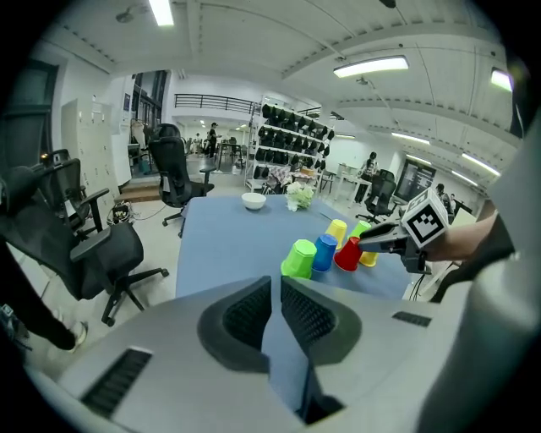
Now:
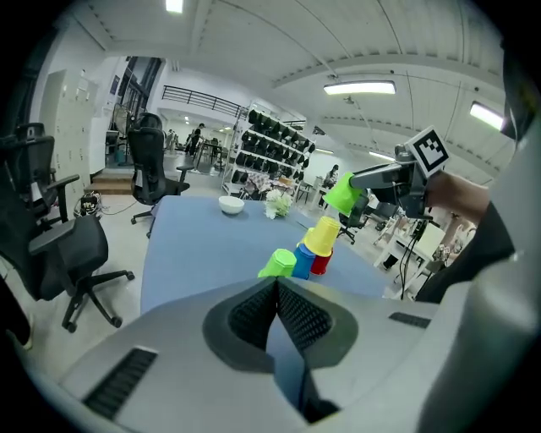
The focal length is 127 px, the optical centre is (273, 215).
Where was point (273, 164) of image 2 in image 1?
[293, 156]
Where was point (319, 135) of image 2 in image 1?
[337, 121]
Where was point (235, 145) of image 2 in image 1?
[253, 142]
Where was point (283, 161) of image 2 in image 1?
[303, 151]
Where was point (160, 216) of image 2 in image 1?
[189, 218]
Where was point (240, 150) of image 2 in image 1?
[258, 145]
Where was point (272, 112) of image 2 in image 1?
[286, 104]
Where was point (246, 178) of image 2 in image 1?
[267, 173]
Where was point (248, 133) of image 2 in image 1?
[264, 128]
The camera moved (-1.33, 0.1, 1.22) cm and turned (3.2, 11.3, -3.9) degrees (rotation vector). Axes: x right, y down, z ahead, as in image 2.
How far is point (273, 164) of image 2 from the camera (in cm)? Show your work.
In image 1: (293, 156)
Lens distortion: small
Without the rotation = (293, 156) rotated by (-3.2, -11.3, 3.9) degrees = (271, 166)
Disparity in x = 271 - 273 = -2 px, too small to triangulate
Estimated depth ≈ 279.3 cm
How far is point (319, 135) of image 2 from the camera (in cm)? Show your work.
In image 1: (337, 121)
Lens distortion: too large to triangulate
Estimated depth ≈ 461.4 cm
